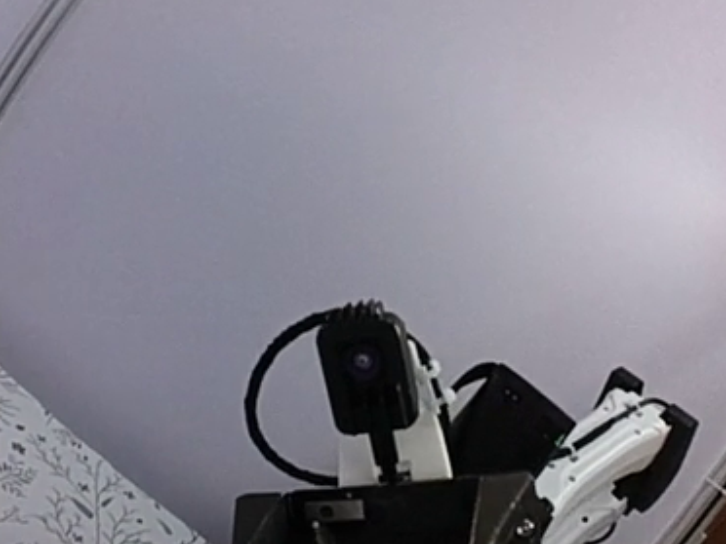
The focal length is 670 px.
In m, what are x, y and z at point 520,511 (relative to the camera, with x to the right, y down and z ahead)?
(0.060, 0.092, 0.239)

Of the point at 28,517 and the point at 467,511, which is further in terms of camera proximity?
the point at 28,517

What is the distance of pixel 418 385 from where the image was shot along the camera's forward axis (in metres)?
0.28

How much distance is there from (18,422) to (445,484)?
0.56 meters

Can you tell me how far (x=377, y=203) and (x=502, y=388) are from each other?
0.43 metres

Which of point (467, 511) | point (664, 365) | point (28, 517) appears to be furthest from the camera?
point (664, 365)

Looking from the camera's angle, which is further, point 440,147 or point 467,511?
point 440,147

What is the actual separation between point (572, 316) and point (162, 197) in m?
0.50

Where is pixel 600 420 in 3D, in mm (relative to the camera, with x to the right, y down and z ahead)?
(189, 120, 503)

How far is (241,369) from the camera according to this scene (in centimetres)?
75.4

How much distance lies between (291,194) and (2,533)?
0.47 meters

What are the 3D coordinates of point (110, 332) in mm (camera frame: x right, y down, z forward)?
(-305, 75, 766)

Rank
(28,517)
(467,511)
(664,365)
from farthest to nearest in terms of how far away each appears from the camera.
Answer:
(664,365)
(28,517)
(467,511)

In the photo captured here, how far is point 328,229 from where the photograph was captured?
0.75 metres

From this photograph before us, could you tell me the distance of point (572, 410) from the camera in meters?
0.73

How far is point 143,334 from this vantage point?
763mm

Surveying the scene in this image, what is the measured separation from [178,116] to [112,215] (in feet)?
0.48

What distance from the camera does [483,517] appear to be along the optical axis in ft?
0.74

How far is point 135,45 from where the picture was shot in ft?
2.51

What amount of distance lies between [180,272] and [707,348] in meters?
0.63

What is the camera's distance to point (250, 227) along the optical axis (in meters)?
0.76

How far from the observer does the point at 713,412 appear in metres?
0.72

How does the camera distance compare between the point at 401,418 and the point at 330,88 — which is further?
the point at 330,88
